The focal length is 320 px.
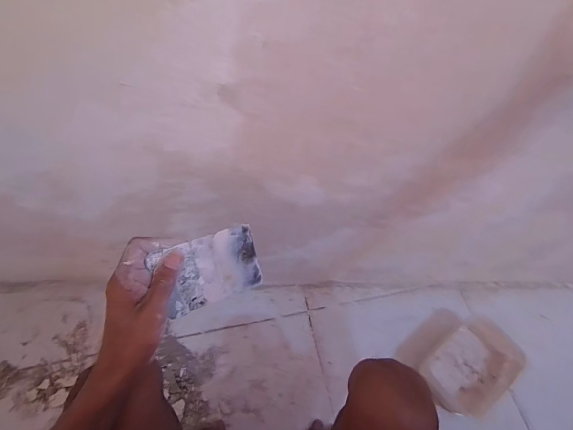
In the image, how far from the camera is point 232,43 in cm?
27.8

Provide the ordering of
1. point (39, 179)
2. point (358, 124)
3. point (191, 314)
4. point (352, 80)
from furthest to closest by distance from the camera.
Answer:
point (191, 314) > point (39, 179) > point (358, 124) > point (352, 80)

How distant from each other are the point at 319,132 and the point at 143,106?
0.190 meters

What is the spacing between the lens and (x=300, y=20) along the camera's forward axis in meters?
0.263

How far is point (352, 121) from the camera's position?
14.01 inches

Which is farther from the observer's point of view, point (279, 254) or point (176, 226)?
point (279, 254)

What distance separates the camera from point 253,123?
356mm

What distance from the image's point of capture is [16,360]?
73.7 centimetres

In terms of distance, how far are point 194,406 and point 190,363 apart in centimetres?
8.5

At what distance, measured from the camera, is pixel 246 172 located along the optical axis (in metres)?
0.435

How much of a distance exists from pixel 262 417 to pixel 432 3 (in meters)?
0.766

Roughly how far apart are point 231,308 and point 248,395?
0.197 m

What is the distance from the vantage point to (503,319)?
907 millimetres

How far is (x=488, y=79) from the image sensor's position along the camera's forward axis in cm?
31.1

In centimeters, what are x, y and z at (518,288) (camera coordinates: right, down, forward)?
(64.2, 20.3, 89.3)

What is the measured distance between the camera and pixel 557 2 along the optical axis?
0.836 ft

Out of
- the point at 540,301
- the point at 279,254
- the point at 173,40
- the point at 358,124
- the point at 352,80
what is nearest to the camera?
the point at 173,40

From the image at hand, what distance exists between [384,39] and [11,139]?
444 millimetres

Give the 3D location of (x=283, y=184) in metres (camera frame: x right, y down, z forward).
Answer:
(-0.004, -0.043, 0.458)

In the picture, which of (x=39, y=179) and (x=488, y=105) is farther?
(x=39, y=179)

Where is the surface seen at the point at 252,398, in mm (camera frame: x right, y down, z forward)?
(-76, 412, 726)

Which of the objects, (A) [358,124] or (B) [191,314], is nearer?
(A) [358,124]

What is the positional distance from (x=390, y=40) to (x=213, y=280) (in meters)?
0.286
